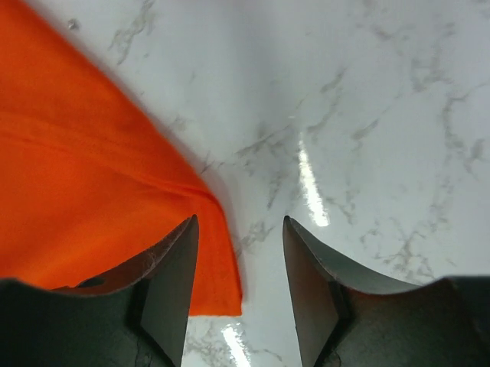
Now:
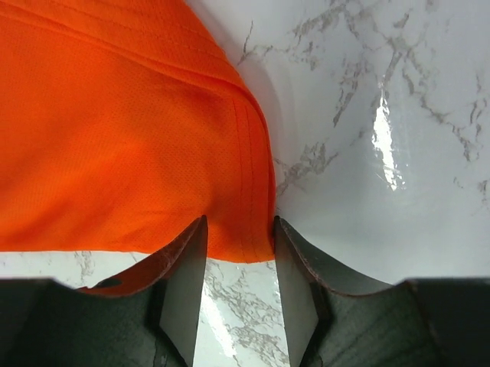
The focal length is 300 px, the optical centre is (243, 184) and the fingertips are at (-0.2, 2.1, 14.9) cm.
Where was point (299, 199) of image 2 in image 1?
[251, 261]
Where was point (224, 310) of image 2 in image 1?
[196, 360]
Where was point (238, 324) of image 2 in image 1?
out of view
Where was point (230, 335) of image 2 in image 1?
out of view
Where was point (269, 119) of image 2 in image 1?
[225, 209]
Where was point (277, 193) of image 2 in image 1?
[236, 258]
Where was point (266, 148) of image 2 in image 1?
[225, 229]
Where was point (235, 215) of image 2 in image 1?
[207, 277]
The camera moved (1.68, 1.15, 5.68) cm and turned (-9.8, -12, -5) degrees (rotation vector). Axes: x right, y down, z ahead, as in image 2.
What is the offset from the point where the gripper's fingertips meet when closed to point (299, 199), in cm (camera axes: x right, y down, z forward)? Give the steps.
Match in image 1: (251, 261)
Lens distortion: small
With the camera's turn undone = (251, 261) rotated by (9.8, 12, 5) degrees = (309, 212)
Shift in y = 212 − 199 = 13 px
Pixels from centre = 212 − 184 = 28 px
Depth = (focal length × move down − pixels from centre × move ahead) ÷ shift = (300 × 1.15 − 28 × 5.68) ÷ 13 = (345 − 159.04) ÷ 13 = 185.96 ÷ 13 = 14.3 cm
Right of the camera = (x − centre x) × depth ÷ focal length = (299 − 243) × 14.3 ÷ 300 = 2.7 cm
Down from the camera = (y − centre y) × depth ÷ focal length = (199 − 184) × 14.3 ÷ 300 = 0.7 cm
Offset = (right, down, depth) − fingertips = (2.7, 0.7, 14.3) − (-0.2, 2.1, 14.9) = (2.9, -1.4, -0.6) cm
Is that point where the fingertips would close? maybe
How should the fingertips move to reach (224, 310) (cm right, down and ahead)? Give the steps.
Match in image 1: (196, 360)
Lens distortion: small
With the camera's turn undone = (196, 360) rotated by (9.8, 12, 5) degrees = (249, 293)
Shift in x = 249 − 224 = 25 px
Pixels from centre = 249 − 243 = 6 px
Depth = (focal length × move right − pixels from centre × move ahead) ÷ shift = (300 × 1.68 − 6 × 5.68) ÷ 25 = (504 − 34.08) ÷ 25 = 469.92 ÷ 25 = 18.8 cm
Right of the camera = (x − centre x) × depth ÷ focal length = (224 − 243) × 18.8 ÷ 300 = -1.2 cm
Down from the camera = (y − centre y) × depth ÷ focal length = (310 − 184) × 18.8 ÷ 300 = 7.9 cm
Offset = (right, down, depth) − fingertips = (-1.2, 7.9, 18.8) − (-0.2, 2.1, 14.9) = (-1.0, 5.8, 3.9) cm
Is that point where the fingertips would close? no
